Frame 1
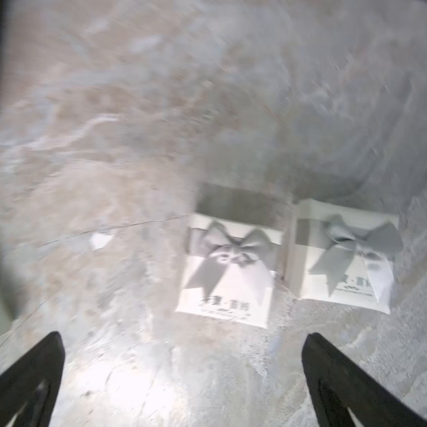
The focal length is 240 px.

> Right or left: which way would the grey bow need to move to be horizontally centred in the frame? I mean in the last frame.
Left.
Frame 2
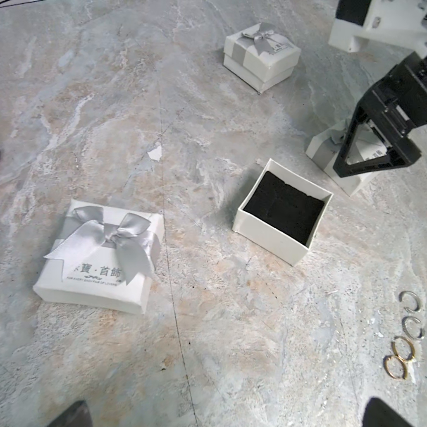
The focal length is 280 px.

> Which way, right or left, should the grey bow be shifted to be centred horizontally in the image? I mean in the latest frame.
Right.
